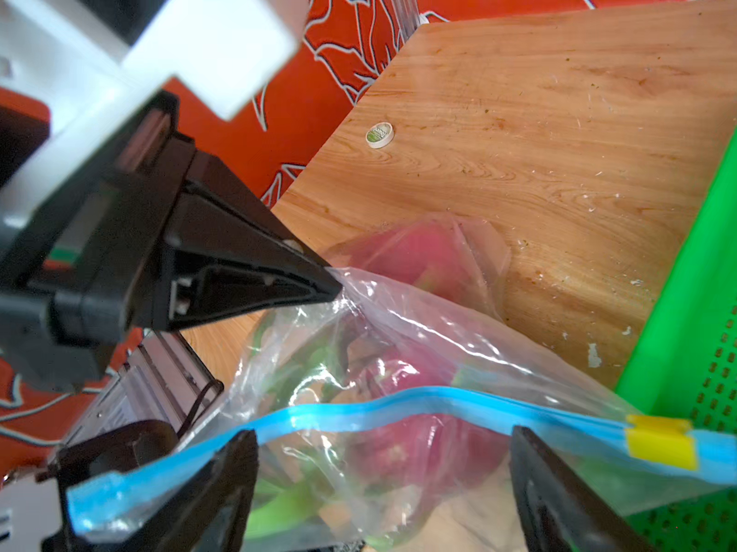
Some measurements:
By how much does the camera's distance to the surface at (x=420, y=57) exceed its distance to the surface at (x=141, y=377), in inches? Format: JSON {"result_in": 4.7}
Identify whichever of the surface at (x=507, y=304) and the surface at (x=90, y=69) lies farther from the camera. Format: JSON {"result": "surface at (x=507, y=304)"}
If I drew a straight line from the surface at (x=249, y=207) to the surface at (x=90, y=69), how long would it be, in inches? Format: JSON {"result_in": 2.8}
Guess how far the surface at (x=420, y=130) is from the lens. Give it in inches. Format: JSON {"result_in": 18.9}
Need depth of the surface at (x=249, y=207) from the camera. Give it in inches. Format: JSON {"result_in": 5.8}
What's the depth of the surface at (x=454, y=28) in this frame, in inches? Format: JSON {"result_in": 23.3}
